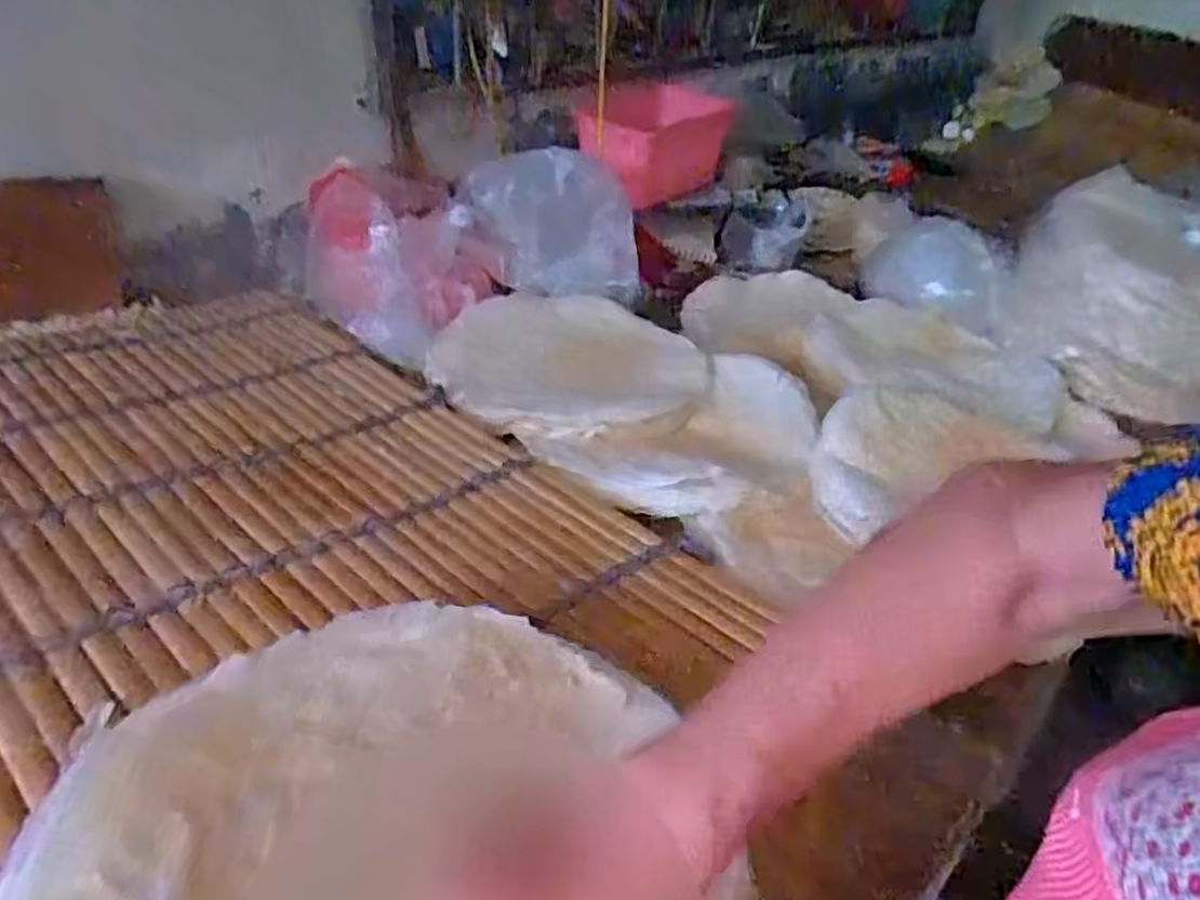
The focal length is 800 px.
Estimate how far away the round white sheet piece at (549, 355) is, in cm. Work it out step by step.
Edges: (424, 364), (710, 374)
Real size: about 39.2 cm
Size in pixels = sqrt((710 - 424)^2 + (374 - 364)^2) = 286 px
Distance from the camera = focal length * real size / size in pixels = 800 * 39.2 / 286 = 109.7 cm
